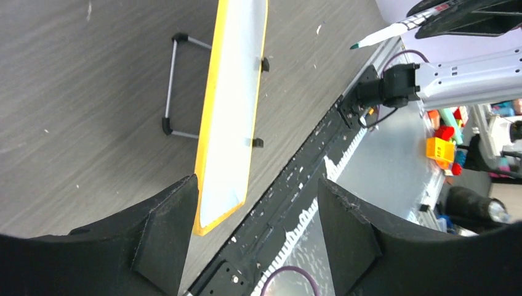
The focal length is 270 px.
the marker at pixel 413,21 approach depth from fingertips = 12.2 cm
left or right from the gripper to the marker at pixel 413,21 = Right
